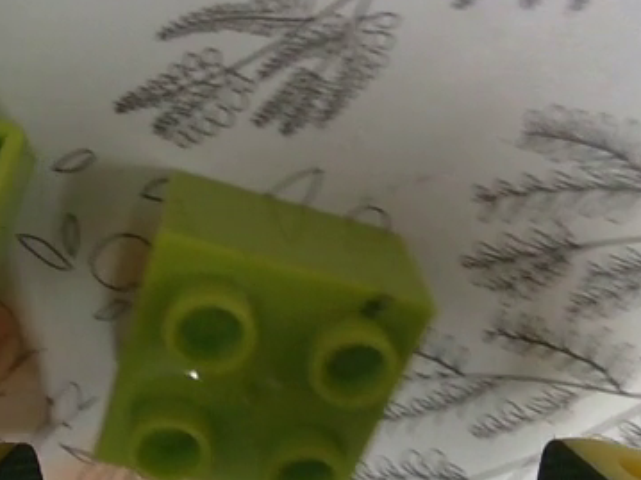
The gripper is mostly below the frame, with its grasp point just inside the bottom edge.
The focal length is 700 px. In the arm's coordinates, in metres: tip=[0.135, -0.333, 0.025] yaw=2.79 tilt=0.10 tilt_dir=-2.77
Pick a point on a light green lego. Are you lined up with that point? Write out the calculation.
Light green lego: at (261, 345)
Spot straight below the gripper: (289, 474)
Error right in the picture ~ -0.003 m
Error up in the picture ~ 0.026 m
Picture right, in the arm's axes = (cos(yaw), sin(yaw)) = (cos(2.79), sin(2.79)) = (-0.939, 0.344)
Picture up, in the arm's axes = (-sin(yaw), cos(yaw)) = (-0.344, -0.939)
Move = error right * picture right + error up * picture up = -0.003 * (-0.939, 0.344) + 0.026 * (-0.344, -0.939) = (-0.006, -0.025) m
Target = tip + move = (0.135, -0.333) + (-0.006, -0.025) = (0.129, -0.358) m
Distance to move = sqrt((-0.006)**2 + (-0.025)**2) = 0.026 m
Lined up (within 0.02 m)? 0.026 >= 0.02, so no
